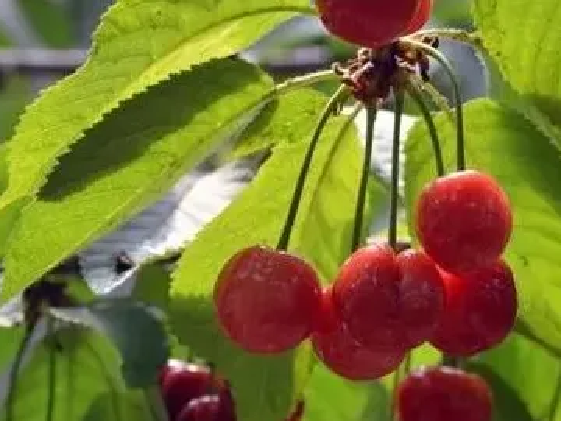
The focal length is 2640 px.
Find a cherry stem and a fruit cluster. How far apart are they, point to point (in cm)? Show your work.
Cherry stem: at (307, 166), depth ≈ 52.4 cm
Fruit cluster: at (385, 289), depth ≈ 49.0 cm
Offset in the image plane ≈ 2.8 cm
Depth offset = 52.4 - 49.0 = 3.4 cm
Distance = √(offset in the image plane² + depth offset²) = √(2.8² + 3.4²) = 4.4 cm
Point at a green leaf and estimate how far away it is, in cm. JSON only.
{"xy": [262, 228], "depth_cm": 54.9}
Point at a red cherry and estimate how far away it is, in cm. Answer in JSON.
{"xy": [267, 300], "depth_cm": 50.0}
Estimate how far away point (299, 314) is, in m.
0.504
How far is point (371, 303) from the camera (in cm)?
49.3
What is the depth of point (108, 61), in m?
0.480
